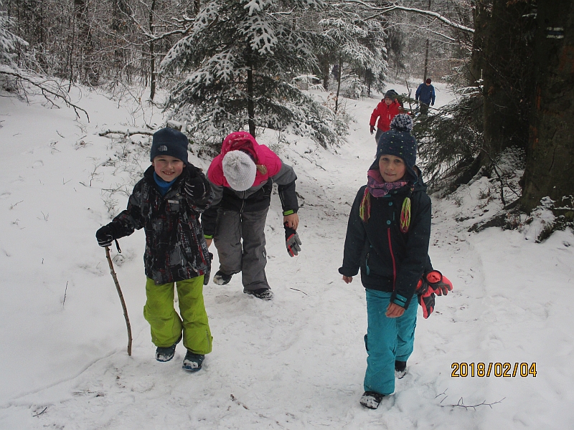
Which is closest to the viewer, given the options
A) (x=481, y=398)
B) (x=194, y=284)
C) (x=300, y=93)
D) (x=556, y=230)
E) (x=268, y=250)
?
(x=481, y=398)

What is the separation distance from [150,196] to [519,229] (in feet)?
15.6

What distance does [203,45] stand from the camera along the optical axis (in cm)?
697

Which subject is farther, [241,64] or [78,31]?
[78,31]

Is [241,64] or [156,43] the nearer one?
[241,64]

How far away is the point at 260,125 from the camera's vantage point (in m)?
7.34

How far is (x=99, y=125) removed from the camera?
707 cm

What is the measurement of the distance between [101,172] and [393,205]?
445cm

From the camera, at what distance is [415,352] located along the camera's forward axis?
356cm

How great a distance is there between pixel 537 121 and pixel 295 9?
450 centimetres

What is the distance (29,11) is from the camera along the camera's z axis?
11492 mm

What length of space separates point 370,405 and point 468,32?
8.67 meters

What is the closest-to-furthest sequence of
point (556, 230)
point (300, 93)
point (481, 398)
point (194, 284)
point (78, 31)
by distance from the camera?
1. point (481, 398)
2. point (194, 284)
3. point (556, 230)
4. point (300, 93)
5. point (78, 31)

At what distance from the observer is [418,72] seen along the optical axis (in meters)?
42.0

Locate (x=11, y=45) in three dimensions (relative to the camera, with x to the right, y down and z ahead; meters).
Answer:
(-4.65, -2.87, 6.54)

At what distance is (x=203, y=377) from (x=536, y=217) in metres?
4.58

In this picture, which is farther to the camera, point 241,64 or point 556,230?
point 241,64

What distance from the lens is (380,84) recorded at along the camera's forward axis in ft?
92.6

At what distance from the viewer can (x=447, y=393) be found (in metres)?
2.90

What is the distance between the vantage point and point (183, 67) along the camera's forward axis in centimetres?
725

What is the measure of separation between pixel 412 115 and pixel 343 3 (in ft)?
11.7

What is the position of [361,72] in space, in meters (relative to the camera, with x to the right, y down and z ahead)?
(4.95, -9.46, 25.53)

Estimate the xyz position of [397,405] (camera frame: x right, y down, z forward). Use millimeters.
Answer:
(819, 1412, 2854)
